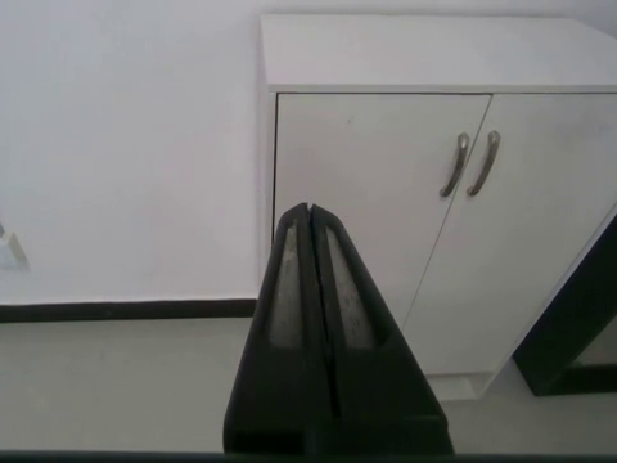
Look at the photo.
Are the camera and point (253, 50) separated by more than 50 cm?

yes

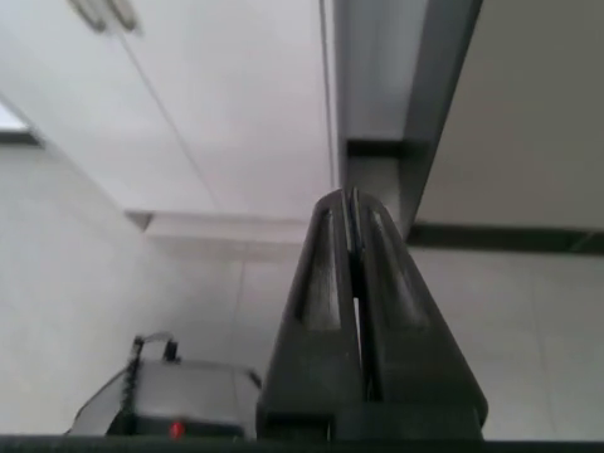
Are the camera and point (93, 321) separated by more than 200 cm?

no

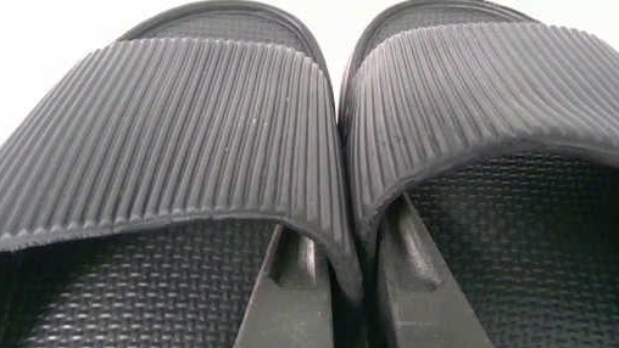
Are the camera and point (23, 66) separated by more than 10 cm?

yes

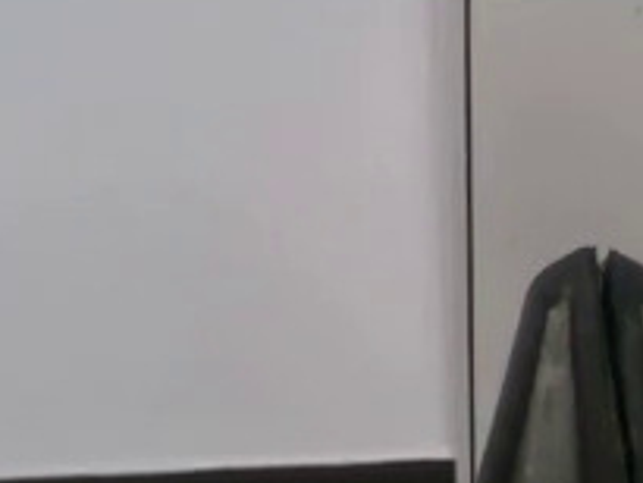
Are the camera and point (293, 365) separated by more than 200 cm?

no

